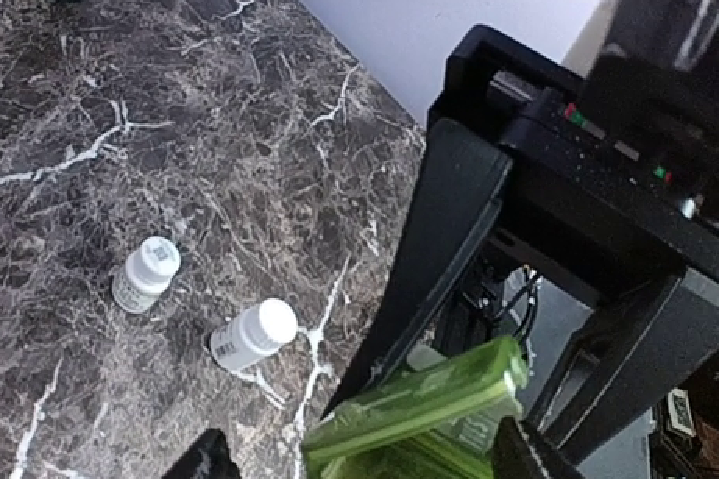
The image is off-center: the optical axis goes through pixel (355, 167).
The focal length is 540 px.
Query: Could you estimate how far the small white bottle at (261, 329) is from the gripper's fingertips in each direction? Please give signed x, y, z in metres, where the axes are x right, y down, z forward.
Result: (-0.058, 0.041, 0.208)
